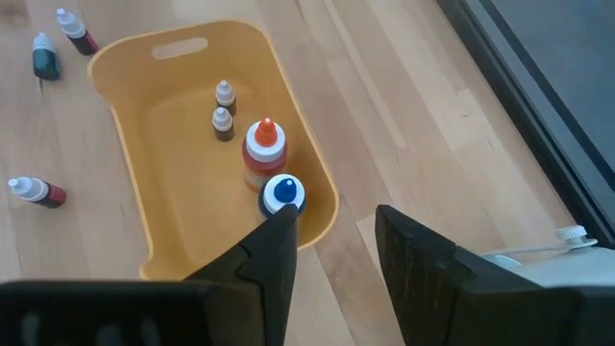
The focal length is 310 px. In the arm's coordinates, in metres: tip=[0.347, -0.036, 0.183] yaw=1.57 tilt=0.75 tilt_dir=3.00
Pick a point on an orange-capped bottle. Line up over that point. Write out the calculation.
Orange-capped bottle: pixel (263, 149)
Spot straight below the gripper: (292, 271)
Offset right in the picture ≈ -0.030 m
Offset up in the picture ≈ 0.074 m
Picture right, in the arm's axes = (cos(yaw), sin(yaw)) = (cos(1.57), sin(1.57)) = (0.001, 1.000)
Picture up, in the arm's axes = (-sin(yaw), cos(yaw)) = (-1.000, 0.001)
Move = offset right × picture right + offset up × picture up = -0.030 × (0.001, 1.000) + 0.074 × (-1.000, 0.001) = (-0.074, -0.030) m
Goal = tip + move = (0.347, -0.036) + (-0.074, -0.030) = (0.273, -0.066) m
Distance to move = √((-0.074)² + (-0.030)²) = 0.080 m
Lined up before the move (within 0.02 m)? 0.080 ≥ 0.02, so no
